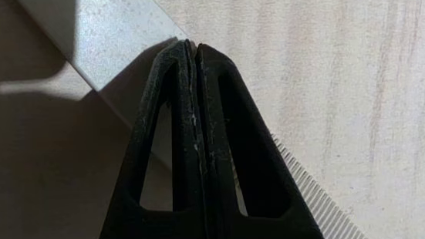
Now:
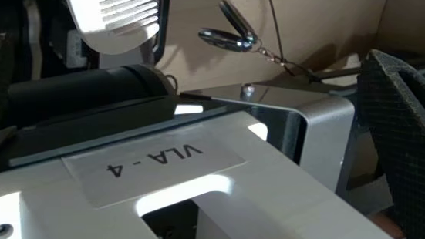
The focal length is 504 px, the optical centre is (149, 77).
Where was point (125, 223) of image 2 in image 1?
out of view
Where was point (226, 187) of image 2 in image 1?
out of view
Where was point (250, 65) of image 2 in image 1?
hidden
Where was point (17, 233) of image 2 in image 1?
out of view
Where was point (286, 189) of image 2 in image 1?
out of view
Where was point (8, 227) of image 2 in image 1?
out of view
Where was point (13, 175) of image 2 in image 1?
out of view
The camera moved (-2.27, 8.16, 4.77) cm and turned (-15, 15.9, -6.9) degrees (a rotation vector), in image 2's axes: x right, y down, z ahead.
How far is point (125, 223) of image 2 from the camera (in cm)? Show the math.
Match in image 1: out of view, so can't triangulate
Estimated depth ≈ 24.8 cm
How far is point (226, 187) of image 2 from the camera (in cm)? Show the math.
Match in image 1: out of view, so can't triangulate
Estimated depth ≈ 28.9 cm
